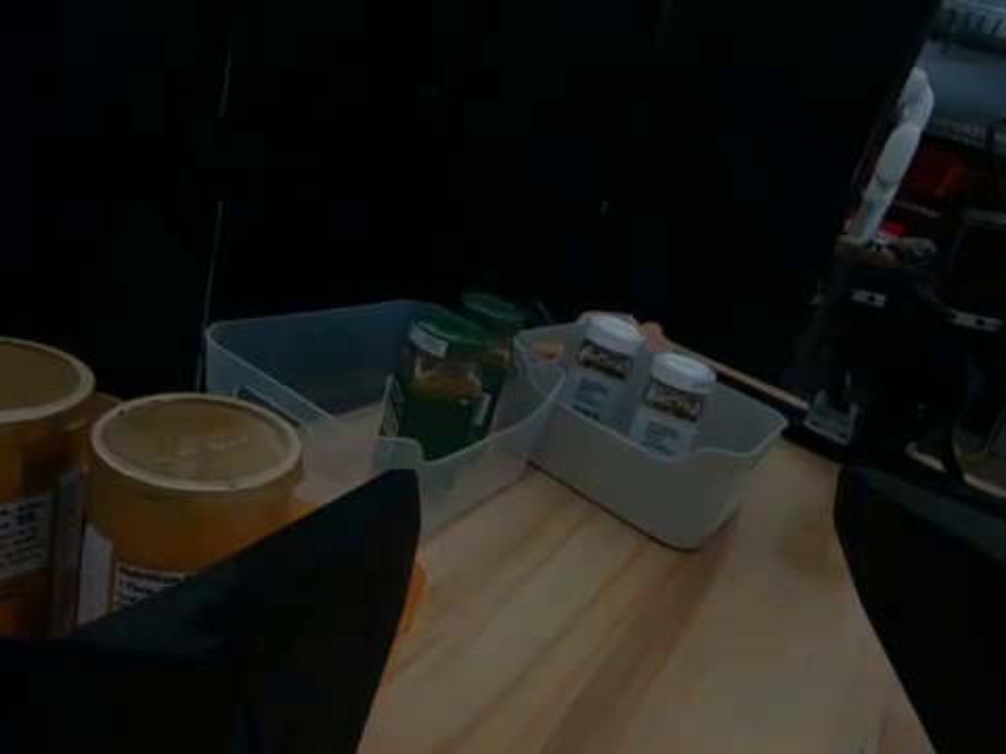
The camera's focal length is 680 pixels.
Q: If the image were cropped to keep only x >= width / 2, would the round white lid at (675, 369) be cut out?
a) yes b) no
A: b
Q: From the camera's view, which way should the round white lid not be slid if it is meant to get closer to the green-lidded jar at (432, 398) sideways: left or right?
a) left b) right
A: b
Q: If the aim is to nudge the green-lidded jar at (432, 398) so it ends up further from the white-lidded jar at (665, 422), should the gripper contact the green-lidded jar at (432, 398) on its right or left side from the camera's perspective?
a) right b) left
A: a
